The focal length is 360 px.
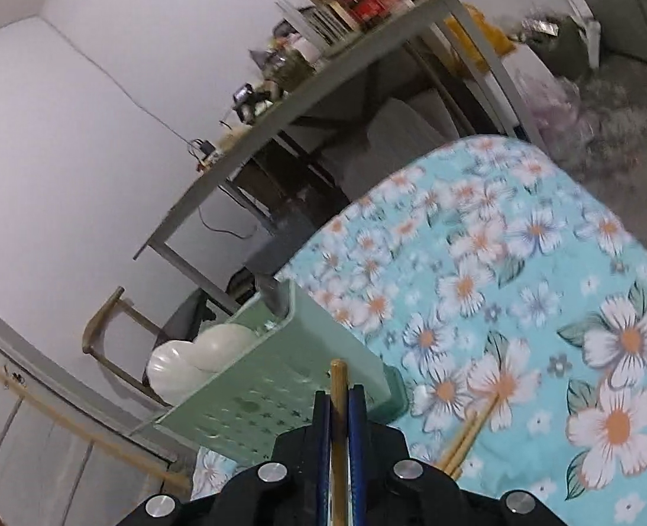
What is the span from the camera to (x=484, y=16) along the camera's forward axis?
1403 mm

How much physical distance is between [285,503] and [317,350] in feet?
0.616

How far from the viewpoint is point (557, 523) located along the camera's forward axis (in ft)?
0.152

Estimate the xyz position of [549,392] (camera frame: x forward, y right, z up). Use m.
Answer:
(0.205, 0.157, -0.085)

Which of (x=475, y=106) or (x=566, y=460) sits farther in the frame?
(x=475, y=106)

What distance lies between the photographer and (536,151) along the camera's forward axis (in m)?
0.426

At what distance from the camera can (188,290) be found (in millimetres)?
1819

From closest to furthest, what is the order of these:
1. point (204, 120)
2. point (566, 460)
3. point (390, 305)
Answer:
point (566, 460)
point (390, 305)
point (204, 120)

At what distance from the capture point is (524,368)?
0.233 metres

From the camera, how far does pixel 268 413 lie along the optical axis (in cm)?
29.1

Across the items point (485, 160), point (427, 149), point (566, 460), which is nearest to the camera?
point (566, 460)

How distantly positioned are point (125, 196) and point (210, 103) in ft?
2.669

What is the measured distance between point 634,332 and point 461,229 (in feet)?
0.764

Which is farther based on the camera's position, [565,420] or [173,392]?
[173,392]

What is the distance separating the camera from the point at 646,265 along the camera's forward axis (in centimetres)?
20.7

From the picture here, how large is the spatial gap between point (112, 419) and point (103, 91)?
6.648 feet

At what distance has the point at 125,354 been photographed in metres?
1.399

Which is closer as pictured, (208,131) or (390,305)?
(390,305)

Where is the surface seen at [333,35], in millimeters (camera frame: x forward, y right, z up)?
(1035, 27, 756)

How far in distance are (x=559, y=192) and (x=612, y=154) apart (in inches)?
40.17

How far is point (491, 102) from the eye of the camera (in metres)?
1.162

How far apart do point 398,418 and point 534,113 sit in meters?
1.438

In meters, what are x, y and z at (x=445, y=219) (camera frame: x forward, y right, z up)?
(0.430, 0.149, 0.056)
